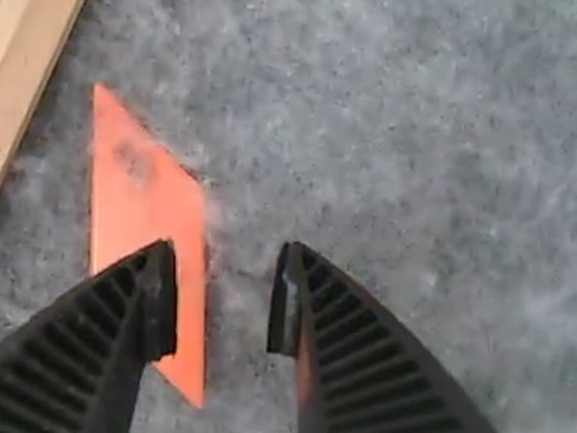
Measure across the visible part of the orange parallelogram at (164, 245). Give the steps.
True size ≈ 2.5 cm
Edge pixels: (91, 244), (207, 246)
Apparent size = √((207 - 91)² + (246 - 244)²) = 116 px
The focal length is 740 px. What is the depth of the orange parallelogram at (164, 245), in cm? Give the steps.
Depth = focal length · true size / apparent size = 740 · 2.5 / 116 = 15.9 cm
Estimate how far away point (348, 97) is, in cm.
18.5
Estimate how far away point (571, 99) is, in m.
0.20
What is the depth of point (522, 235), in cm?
19.0
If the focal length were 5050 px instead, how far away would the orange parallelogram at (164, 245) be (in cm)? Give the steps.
Depth = focal length · true size / apparent size = 5050 · 2.5 / 116 = 108.8 cm
